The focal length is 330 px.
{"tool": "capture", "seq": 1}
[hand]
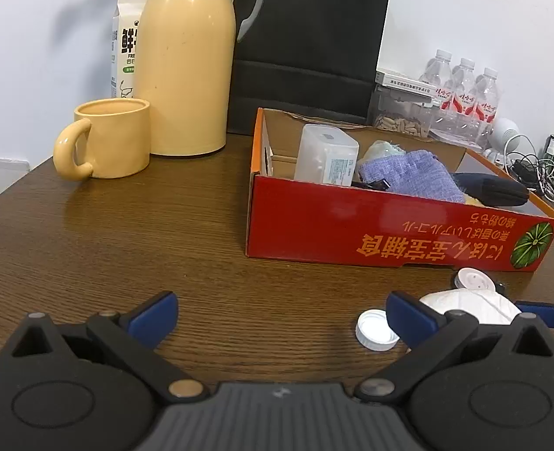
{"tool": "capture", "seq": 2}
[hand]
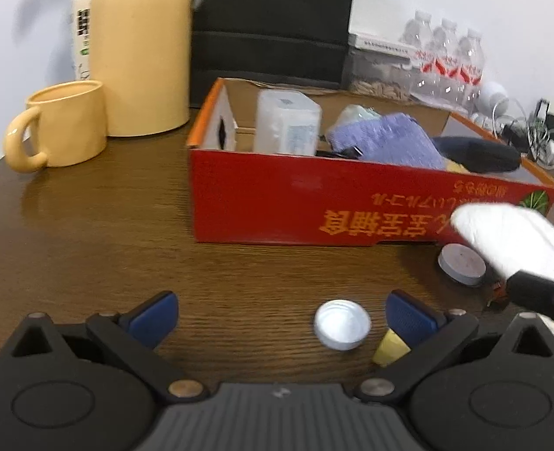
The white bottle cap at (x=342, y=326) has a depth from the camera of 6.6 inches.
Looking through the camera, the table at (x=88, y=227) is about 9.0 inches away.
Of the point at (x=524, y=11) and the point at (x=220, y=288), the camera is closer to the point at (x=220, y=288).
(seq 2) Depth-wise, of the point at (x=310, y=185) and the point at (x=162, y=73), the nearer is the point at (x=310, y=185).
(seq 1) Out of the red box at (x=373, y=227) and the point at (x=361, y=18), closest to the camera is the red box at (x=373, y=227).
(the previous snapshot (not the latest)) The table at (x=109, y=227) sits 10.5 inches from the camera.
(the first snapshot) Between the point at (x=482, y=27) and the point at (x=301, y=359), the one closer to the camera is the point at (x=301, y=359).
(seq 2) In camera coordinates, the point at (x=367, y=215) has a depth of 8.7 inches.
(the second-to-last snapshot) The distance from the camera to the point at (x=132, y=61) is 16.6 inches.
